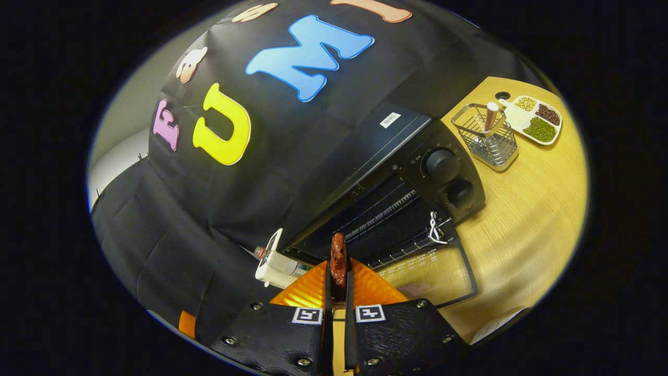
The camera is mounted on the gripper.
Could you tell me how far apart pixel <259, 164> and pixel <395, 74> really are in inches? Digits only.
22.5
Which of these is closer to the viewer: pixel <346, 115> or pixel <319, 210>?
pixel <319, 210>
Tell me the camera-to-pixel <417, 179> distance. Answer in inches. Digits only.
6.6
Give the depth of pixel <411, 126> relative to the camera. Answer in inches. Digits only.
5.8
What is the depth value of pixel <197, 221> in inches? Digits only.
29.8
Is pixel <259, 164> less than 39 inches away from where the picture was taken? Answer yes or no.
yes
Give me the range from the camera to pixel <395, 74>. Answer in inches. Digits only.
13.4
